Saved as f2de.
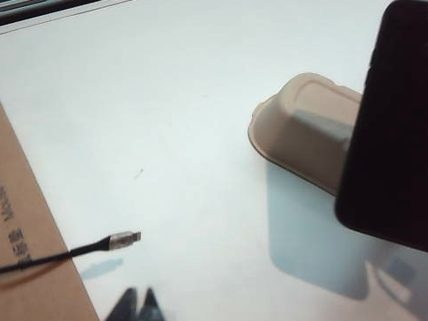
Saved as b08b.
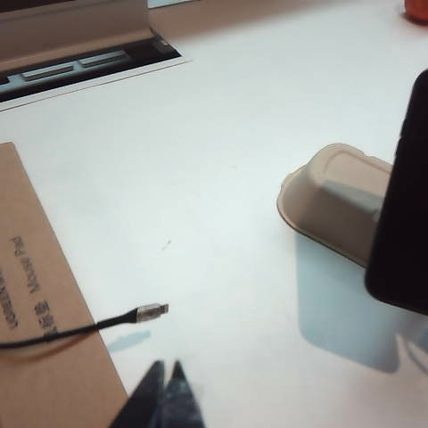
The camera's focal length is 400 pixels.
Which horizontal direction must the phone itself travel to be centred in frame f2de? Left.
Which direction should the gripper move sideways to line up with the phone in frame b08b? Right.
